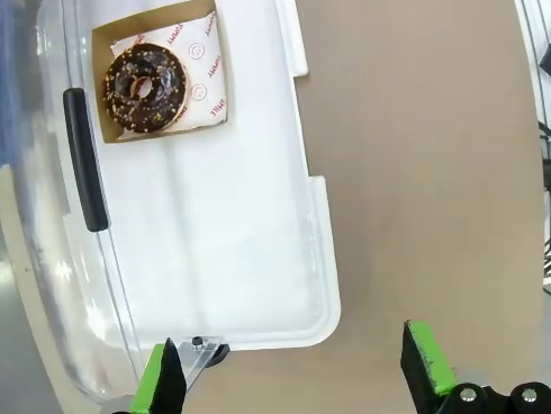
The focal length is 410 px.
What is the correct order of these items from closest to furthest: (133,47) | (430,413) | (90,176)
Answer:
1. (430,413)
2. (90,176)
3. (133,47)

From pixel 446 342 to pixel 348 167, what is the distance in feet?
0.782

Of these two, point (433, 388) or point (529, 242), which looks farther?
point (529, 242)

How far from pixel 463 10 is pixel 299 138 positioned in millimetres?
241

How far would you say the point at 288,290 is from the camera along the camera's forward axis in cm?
41.4

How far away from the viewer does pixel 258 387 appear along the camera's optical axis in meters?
0.435

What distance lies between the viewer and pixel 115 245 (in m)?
0.407

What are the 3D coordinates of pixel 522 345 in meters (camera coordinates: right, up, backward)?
(0.314, -0.169, -0.429)

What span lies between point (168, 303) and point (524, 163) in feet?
1.394

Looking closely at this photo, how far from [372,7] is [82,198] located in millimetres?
344

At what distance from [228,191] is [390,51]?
223mm

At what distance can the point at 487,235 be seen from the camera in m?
0.417

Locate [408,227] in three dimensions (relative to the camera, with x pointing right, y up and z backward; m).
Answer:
(0.141, -0.021, -0.417)

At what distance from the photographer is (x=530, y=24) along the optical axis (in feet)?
1.717

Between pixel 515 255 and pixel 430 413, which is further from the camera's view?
pixel 515 255

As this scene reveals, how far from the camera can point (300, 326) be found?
1.372 feet

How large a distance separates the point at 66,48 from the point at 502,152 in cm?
48.5

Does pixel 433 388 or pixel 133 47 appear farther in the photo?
pixel 133 47

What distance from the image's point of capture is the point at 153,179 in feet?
1.308

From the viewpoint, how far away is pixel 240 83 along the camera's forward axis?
1.273 ft

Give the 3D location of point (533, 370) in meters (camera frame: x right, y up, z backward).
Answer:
(0.344, -0.208, -0.433)

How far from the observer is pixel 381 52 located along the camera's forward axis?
39.5cm

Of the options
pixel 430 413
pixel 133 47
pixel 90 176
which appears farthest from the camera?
pixel 133 47
